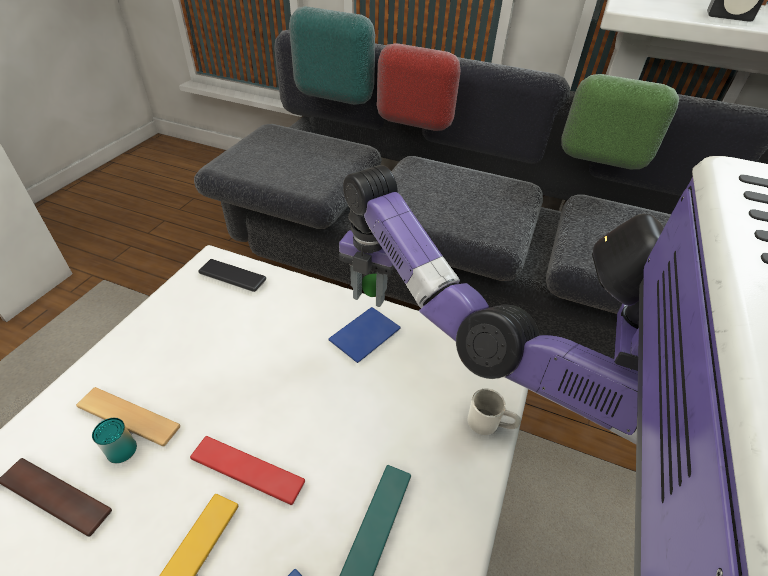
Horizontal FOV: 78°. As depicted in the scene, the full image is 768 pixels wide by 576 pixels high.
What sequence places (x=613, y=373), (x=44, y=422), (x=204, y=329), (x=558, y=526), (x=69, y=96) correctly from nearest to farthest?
(x=613, y=373)
(x=44, y=422)
(x=204, y=329)
(x=558, y=526)
(x=69, y=96)

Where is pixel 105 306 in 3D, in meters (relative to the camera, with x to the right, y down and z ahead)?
(-1.292, 0.086, 2.204)

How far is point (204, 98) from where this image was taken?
3.171 metres

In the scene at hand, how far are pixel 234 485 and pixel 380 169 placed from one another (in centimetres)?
62.4

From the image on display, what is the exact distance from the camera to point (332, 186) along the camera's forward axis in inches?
73.17

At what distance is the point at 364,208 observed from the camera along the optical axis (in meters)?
0.808

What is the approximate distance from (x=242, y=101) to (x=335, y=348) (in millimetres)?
2314

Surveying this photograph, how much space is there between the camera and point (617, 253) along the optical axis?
0.542 m

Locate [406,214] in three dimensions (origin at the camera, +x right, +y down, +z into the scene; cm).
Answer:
(3.8, -12.3, 79.3)

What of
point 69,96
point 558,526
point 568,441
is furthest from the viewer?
point 69,96

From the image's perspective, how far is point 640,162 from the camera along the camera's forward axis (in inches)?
66.31

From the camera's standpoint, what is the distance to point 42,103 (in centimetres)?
270.4

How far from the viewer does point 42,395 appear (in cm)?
98.4

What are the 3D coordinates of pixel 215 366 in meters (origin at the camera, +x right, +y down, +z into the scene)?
(-0.373, 0.174, 1.053)

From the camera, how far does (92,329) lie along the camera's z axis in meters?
2.100

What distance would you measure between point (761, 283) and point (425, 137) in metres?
1.958

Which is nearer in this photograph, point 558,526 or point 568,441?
point 558,526

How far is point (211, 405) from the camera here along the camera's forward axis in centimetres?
98.1

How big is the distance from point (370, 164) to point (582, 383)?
1.604 metres

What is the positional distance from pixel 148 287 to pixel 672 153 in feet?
7.741

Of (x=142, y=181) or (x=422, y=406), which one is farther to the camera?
(x=142, y=181)

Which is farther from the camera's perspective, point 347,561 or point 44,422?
point 44,422

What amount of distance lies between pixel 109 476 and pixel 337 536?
1.420 ft
